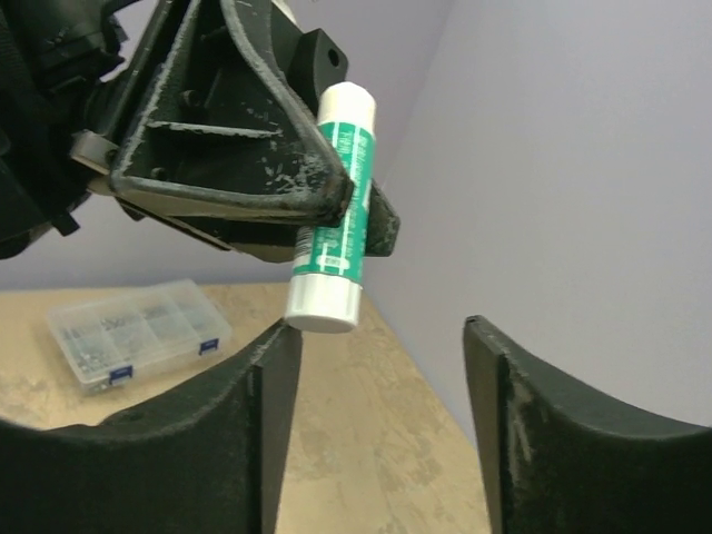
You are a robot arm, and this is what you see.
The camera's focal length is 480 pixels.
Q1. How far is the spot at 77,59 from me, looking through this camera?
A1. 0.222 m

Q2. Quick one: depth of the spot at 268,250?
A2. 0.185 m

Q3. Work out how far the spot at 424,158 is from the camera's viewpoint.
A3. 0.840 m

Q4. So how far away from us is the spot at 610,349 in this picture?
A4. 0.550 m

Q5. Could you tell me how far apart the spot at 268,250 and the spot at 77,59 really are?
A5. 0.130 m

Q6. Between the spot at 346,506 and the spot at 424,158, how far is it?
A6. 0.561 m

Q7. In three-dimensional space, how far apart are the spot at 296,265 and the spot at 610,349?
A7. 0.534 m

Q8. Estimate depth: the spot at 346,506.
A8. 0.582 m

